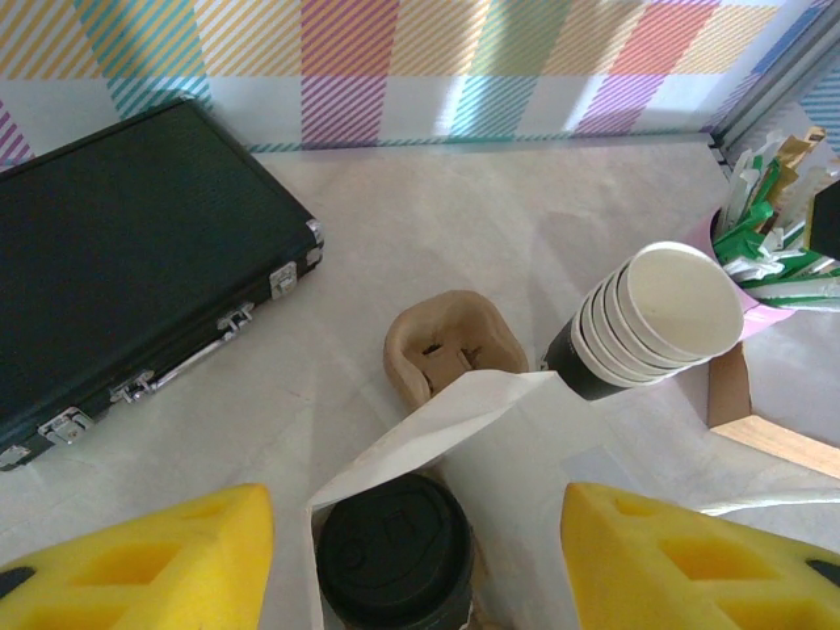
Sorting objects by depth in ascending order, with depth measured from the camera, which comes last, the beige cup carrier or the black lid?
The beige cup carrier

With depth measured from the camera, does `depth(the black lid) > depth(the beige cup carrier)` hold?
No

